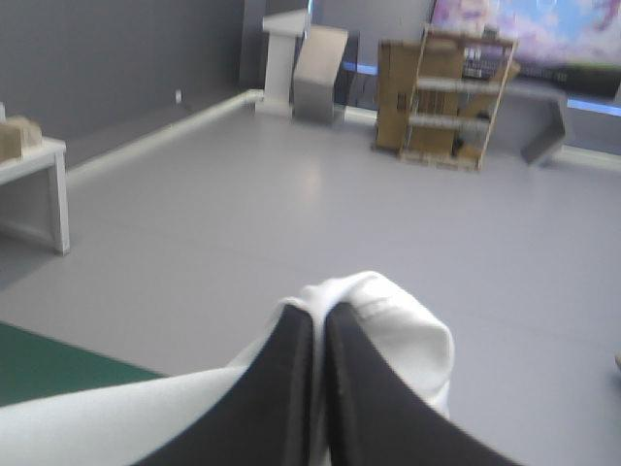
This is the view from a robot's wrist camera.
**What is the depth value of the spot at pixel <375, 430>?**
Roughly 6.8 cm.

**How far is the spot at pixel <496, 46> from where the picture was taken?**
372.7 cm.

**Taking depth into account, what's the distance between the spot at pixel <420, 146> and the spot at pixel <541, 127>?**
Best guess: 132.7 cm.

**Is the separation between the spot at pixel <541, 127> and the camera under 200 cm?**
No.

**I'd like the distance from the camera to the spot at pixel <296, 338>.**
9.7 cm or so.

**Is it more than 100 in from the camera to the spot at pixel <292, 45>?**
Yes.

